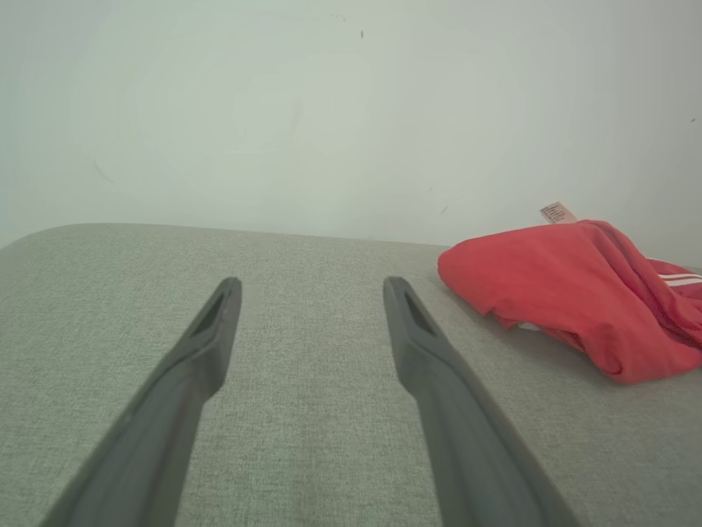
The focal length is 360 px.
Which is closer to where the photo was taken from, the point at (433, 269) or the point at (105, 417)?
The point at (105, 417)
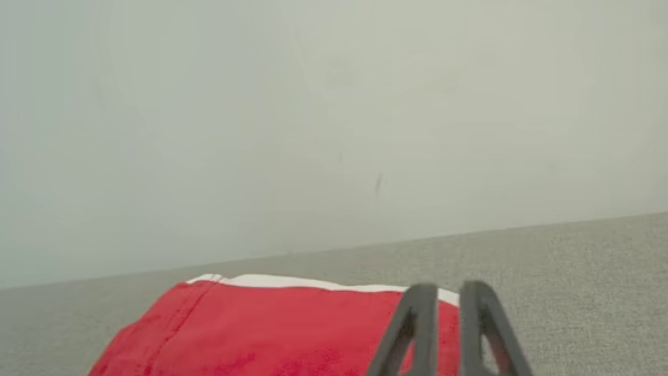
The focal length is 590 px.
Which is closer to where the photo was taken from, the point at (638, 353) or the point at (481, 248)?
The point at (638, 353)
